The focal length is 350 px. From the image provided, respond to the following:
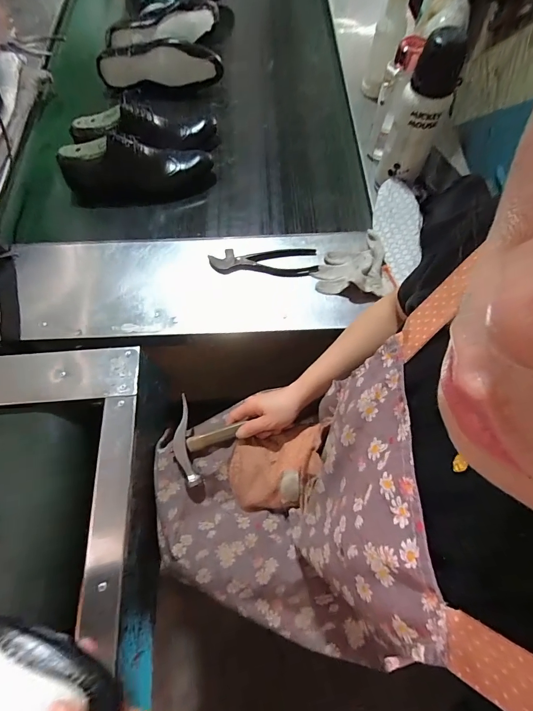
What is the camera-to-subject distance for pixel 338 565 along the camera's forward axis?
13.29 inches

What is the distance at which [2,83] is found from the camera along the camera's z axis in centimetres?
81.9

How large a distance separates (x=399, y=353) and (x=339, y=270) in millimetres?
358

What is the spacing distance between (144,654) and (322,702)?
2.659 feet

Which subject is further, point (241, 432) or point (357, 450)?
point (241, 432)

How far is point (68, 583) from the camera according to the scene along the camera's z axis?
495 millimetres

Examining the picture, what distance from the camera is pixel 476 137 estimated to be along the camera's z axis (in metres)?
0.812

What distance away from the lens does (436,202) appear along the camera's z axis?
62.7 cm

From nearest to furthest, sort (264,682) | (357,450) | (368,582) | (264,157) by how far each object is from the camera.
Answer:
(368,582)
(357,450)
(264,157)
(264,682)

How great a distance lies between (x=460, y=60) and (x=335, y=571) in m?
0.692

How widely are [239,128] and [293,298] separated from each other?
626 millimetres

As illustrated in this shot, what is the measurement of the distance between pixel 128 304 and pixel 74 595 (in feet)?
1.464

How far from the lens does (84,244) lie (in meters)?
0.688

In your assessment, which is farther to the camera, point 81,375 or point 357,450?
point 81,375

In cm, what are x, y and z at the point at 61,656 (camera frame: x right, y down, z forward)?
(-16.7, 24.5, 28.7)

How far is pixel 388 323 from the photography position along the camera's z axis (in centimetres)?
50.5

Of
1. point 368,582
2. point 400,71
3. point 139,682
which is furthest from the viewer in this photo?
point 400,71

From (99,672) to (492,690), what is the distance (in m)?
0.284

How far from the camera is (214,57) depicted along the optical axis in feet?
2.766

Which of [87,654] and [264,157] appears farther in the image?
[264,157]

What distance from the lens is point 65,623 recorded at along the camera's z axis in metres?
0.460

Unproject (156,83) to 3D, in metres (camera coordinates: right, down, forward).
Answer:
(-0.270, -0.669, 0.867)

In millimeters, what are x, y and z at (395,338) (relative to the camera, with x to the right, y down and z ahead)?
(117, -16, 319)
